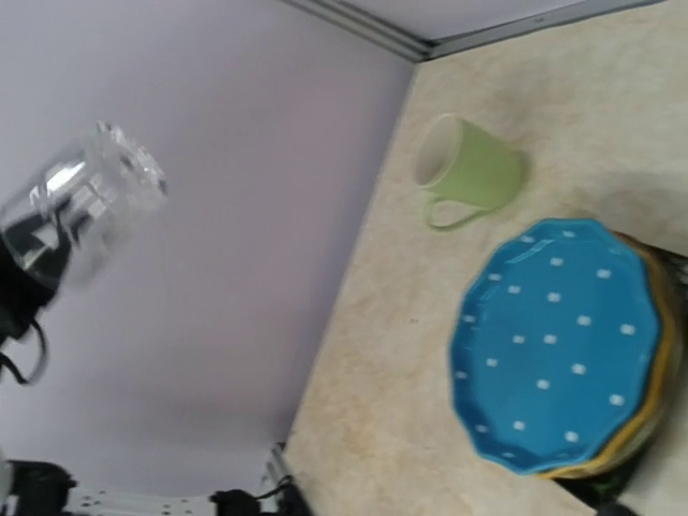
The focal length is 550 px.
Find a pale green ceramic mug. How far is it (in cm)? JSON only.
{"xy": [467, 166], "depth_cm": 52.1}
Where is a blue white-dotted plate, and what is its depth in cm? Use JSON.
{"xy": [557, 333], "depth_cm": 39.8}
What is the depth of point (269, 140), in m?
0.863
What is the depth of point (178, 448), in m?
0.895
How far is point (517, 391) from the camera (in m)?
0.414
